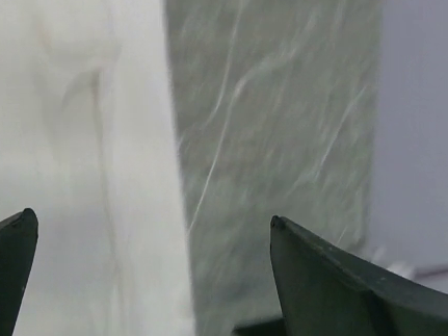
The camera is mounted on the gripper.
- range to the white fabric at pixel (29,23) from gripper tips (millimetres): 286
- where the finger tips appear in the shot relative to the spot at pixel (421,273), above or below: above
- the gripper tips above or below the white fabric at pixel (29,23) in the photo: below
